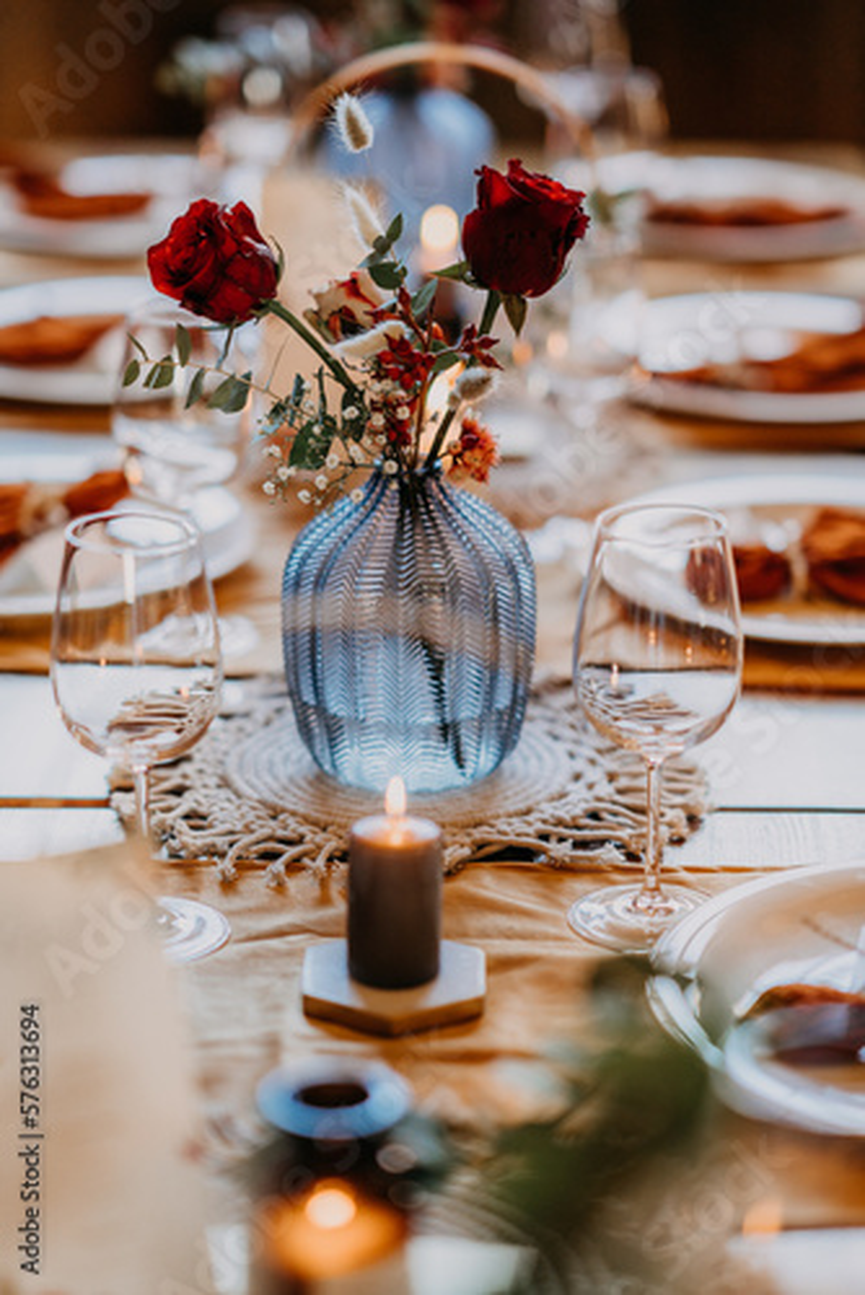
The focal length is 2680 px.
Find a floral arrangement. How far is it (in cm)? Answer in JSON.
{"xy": [369, 330], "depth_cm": 130.4}
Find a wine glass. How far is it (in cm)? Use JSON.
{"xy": [141, 666], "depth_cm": 124.0}
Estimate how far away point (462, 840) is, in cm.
132.5
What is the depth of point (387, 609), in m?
1.344
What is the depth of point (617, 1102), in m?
0.875
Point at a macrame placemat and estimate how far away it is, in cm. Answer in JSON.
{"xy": [477, 819], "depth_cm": 134.8}
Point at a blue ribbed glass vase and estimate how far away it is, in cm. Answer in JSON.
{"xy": [410, 635], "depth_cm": 134.4}
